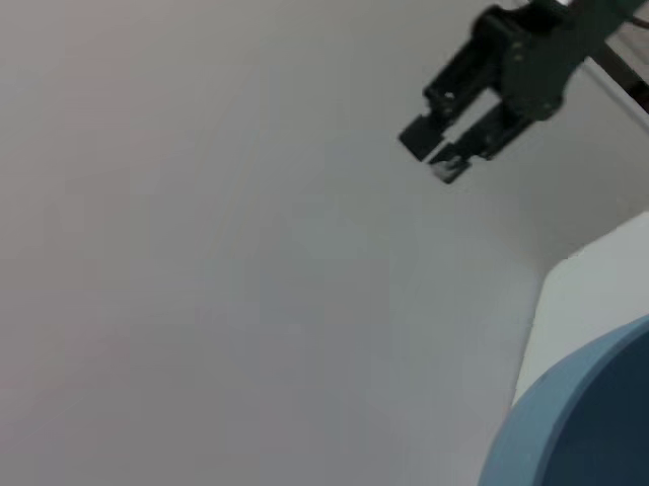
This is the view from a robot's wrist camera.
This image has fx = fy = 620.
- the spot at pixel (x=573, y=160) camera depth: 770 millimetres
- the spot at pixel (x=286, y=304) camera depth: 510 millimetres
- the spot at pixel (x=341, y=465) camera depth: 457 millimetres
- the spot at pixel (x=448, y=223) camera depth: 645 millimetres
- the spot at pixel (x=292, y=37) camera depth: 667 millimetres
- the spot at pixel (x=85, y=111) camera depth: 512 millimetres
